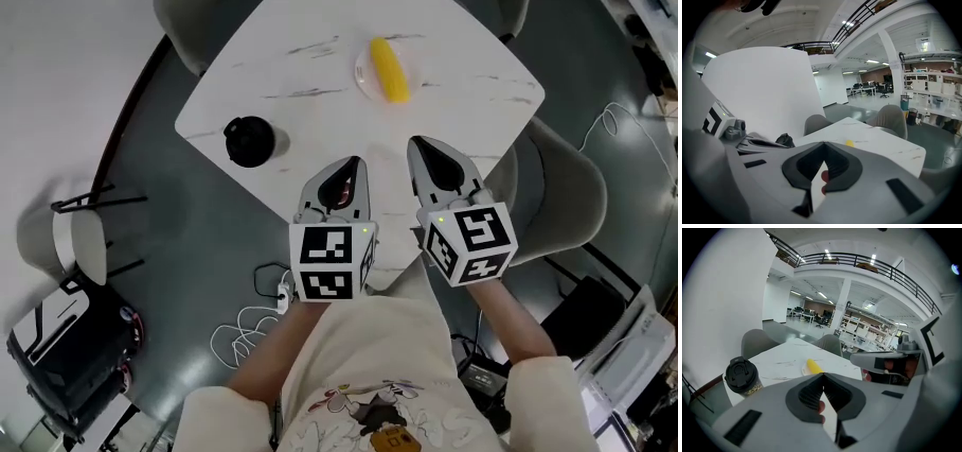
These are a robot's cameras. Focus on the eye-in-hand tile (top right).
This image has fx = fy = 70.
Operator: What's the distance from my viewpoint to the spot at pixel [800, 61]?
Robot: 1.11 m.
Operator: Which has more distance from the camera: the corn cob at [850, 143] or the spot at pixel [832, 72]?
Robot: The spot at pixel [832, 72] lies farther out.
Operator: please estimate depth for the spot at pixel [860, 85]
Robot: Somewhere near 4.98 m.
